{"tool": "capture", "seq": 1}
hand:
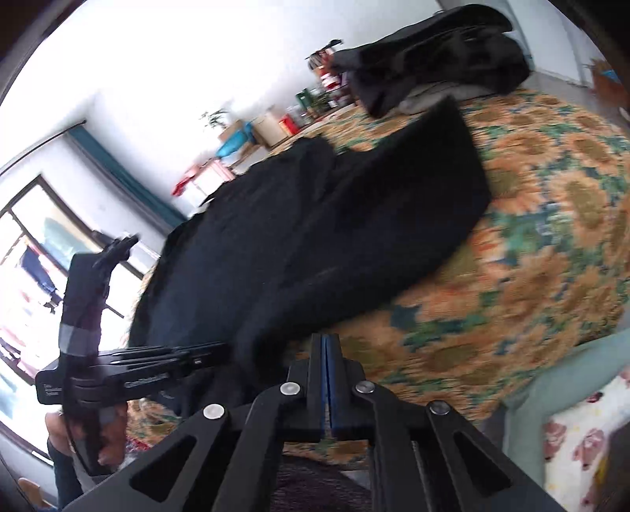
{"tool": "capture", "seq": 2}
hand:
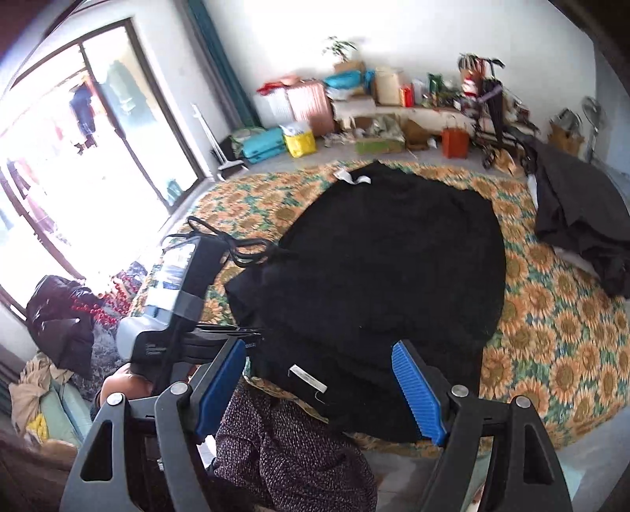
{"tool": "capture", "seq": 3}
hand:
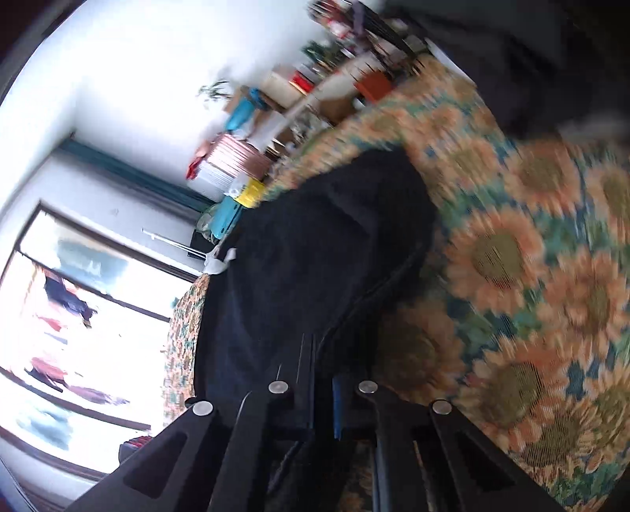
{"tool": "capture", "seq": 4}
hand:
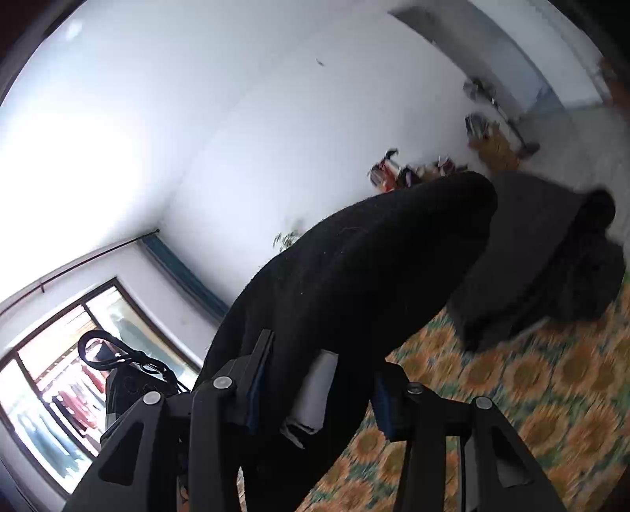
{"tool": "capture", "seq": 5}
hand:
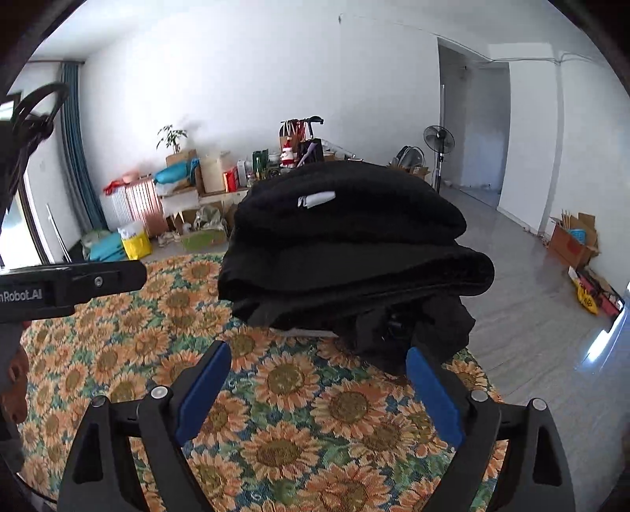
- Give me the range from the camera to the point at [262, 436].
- 0.16 m.
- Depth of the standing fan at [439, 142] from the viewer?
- 2.18 m.
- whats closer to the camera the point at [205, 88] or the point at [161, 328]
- The point at [161, 328].
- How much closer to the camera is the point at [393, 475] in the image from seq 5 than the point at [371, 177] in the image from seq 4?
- 1.72 m.
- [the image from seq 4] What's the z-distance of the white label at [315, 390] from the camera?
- 0.09 m.
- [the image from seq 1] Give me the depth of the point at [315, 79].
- 1.80 m.
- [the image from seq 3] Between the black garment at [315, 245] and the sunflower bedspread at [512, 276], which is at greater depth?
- The black garment.
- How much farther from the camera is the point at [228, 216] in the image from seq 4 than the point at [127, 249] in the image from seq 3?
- 0.59 m.
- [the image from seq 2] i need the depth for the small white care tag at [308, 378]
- 0.30 m.
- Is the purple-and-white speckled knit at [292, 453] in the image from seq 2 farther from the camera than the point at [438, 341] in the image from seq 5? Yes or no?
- Yes.
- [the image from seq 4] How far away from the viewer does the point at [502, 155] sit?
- 1.67 m.
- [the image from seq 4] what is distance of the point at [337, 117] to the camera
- 2.04 m.
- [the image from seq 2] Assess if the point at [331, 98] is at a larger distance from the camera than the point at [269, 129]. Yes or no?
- No.
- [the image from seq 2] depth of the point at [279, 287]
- 0.39 m.
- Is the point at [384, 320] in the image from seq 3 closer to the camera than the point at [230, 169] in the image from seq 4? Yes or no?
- Yes.
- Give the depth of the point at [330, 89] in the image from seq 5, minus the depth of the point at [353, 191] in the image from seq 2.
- 1.31 m.
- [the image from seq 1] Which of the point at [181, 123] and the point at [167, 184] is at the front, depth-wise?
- The point at [181, 123].
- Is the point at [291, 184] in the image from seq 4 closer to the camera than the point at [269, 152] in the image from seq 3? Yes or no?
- No.
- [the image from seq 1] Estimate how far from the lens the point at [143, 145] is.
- 2.04 m.
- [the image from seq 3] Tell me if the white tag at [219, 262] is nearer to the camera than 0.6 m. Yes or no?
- Yes.
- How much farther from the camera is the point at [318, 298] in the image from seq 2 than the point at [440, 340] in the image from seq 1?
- 0.25 m.
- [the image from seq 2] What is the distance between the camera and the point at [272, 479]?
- 0.27 m.
